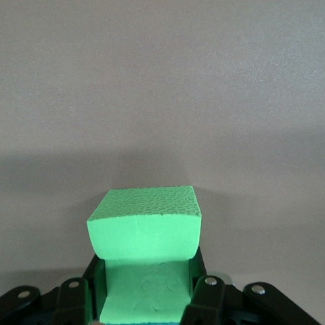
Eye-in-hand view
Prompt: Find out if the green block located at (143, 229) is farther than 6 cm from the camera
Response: yes

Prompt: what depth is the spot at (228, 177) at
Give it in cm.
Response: Around 18.7 cm.

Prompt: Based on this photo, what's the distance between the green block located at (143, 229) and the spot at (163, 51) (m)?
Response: approx 0.117 m

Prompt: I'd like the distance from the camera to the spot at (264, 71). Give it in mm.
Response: Maybe 174 mm.

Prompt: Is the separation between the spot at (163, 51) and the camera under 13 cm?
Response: no

